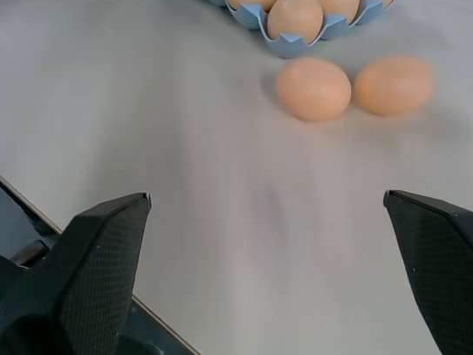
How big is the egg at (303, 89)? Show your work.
Actual size: about 5.2 cm
Edge pixels: (276, 89), (351, 89)
Size in the image = 351 - 276 = 75 px
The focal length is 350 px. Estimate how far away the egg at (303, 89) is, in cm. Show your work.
Depth = focal length * actual size / size in the image = 350 * 5.2 / 75 = 24.3 cm
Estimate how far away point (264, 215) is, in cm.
20.2
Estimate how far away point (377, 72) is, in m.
0.225
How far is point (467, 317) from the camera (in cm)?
6.6
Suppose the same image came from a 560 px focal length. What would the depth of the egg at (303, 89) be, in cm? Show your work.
Depth = focal length * actual size / size in the image = 560 * 5.2 / 75 = 38.8 cm
